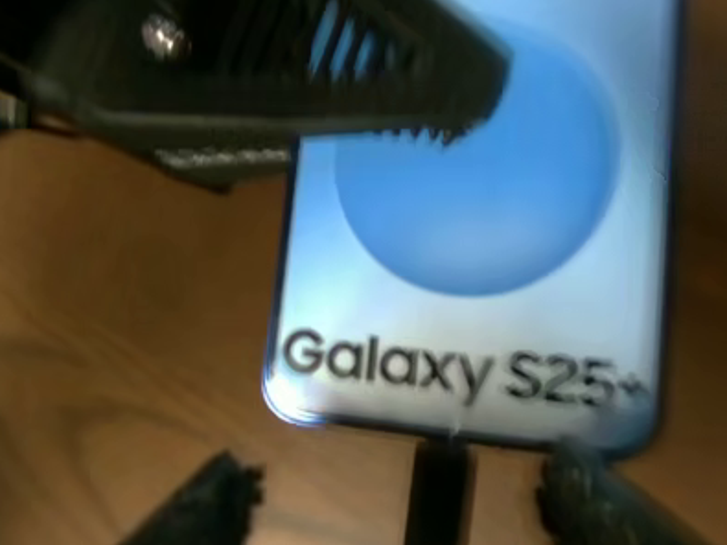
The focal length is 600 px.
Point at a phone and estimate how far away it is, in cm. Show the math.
Position in the image: (468, 326)
Opposite edges: (291, 181), (671, 205)
Apparent span = √((671 − 291)² + (205 − 181)²) = 381 px
Physical span ≈ 7.2 cm
Distance from the camera = focal length × physical span / apparent span = 600 × 7.2 / 381 = 11.3 cm
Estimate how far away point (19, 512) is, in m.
0.345
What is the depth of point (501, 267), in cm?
11.0
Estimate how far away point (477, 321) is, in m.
0.110
